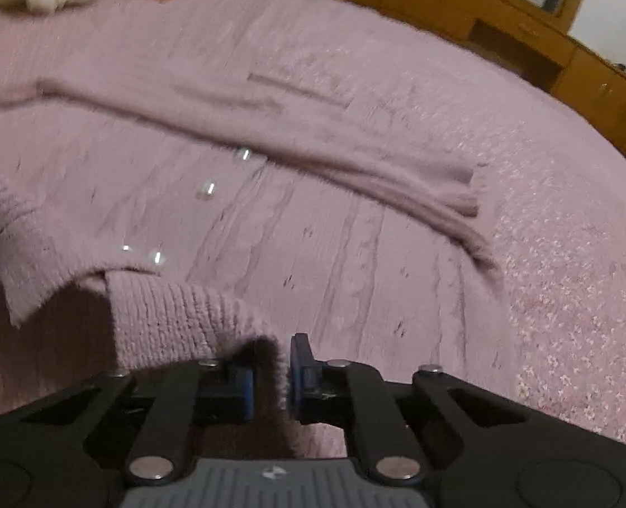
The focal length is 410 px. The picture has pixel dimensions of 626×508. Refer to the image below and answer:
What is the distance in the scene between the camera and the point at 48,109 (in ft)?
1.016

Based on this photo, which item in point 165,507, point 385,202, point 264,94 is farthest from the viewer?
point 264,94

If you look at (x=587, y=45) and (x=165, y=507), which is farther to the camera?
(x=587, y=45)

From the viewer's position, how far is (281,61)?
0.589 metres

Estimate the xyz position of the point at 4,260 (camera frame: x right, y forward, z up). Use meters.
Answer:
(-0.115, 0.124, -0.003)

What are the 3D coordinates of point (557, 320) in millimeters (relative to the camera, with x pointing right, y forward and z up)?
(219, 323, -59)

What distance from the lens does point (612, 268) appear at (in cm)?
43.9

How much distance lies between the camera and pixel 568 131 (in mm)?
988

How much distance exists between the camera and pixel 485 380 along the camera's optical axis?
243 millimetres

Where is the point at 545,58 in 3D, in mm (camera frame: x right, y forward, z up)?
(1475, 2095, 1196)

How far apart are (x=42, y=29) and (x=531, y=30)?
2.482 m

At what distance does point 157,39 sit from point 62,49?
0.151 m

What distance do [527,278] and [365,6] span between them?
2324 millimetres

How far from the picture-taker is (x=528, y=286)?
0.344 m

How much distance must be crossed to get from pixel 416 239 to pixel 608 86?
99.15 inches

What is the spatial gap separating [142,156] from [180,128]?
0.199 ft

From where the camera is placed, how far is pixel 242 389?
0.093 metres

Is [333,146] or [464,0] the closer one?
[333,146]

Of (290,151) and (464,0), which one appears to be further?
(464,0)

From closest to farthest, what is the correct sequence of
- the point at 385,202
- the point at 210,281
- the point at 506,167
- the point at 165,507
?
the point at 165,507
the point at 210,281
the point at 385,202
the point at 506,167

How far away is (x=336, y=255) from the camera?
284 mm

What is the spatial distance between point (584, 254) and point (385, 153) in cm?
28.3

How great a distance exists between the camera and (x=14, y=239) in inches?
4.93
